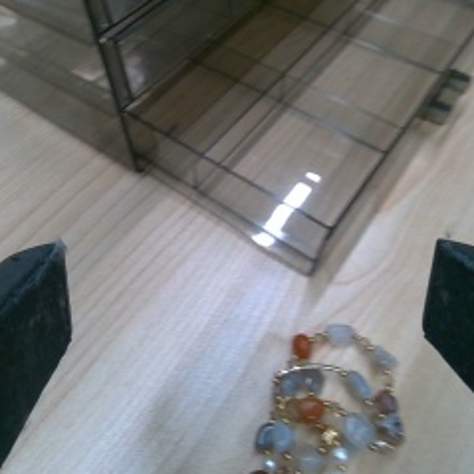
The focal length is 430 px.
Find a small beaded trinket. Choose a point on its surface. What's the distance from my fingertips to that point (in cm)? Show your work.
Where the fingertips would meet: at (239, 266), depth ≈ 11.4 cm
Small beaded trinket: at (314, 433), depth ≈ 14.5 cm
Forward = object depth - fingertip depth = 14.5 - 11.4 = 3.1 cm
Right of the fingertips ≈ 2.8 cm
Down from the fingertips ≈ 5.9 cm
Distance = √(forward² + right² + down²) = √(3.1² + 2.8² + 5.9²) = 7.2 cm
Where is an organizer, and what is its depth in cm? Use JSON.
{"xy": [256, 98], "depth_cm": 23.6}
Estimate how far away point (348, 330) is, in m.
0.165
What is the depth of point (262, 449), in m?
0.144
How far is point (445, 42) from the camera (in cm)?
25.3
